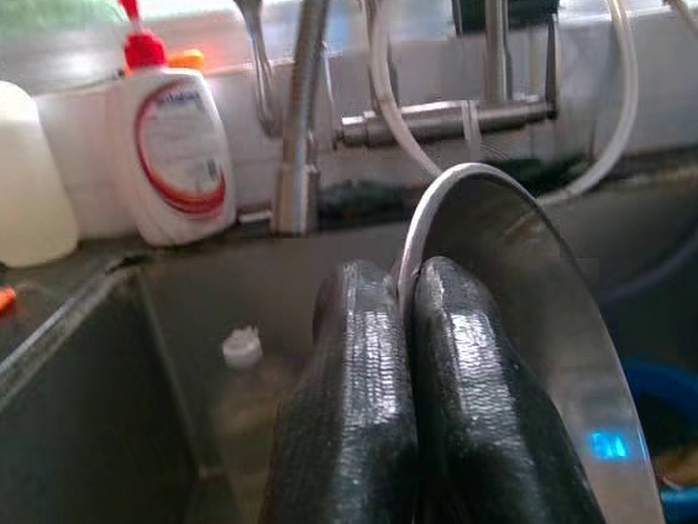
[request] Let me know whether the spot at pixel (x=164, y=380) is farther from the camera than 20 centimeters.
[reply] yes
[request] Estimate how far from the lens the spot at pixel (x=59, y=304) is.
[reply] about 32.2 centimeters
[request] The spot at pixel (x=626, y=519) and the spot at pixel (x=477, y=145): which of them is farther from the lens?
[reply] the spot at pixel (x=477, y=145)
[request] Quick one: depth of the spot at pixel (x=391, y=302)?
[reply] about 7.8 centimeters
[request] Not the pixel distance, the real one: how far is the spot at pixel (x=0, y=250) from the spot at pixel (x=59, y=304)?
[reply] about 12.5 centimeters
